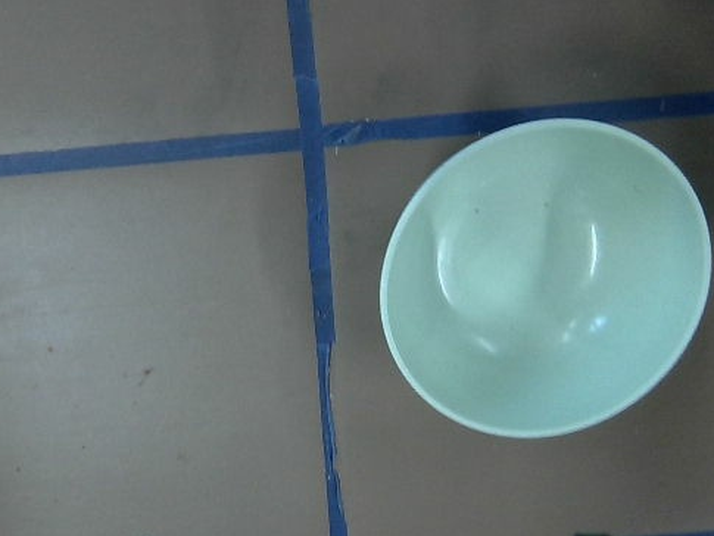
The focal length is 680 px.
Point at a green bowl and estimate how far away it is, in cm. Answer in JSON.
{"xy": [546, 271], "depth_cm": 33.4}
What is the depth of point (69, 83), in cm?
30.7
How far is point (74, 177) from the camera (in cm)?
32.1
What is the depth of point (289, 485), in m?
0.380
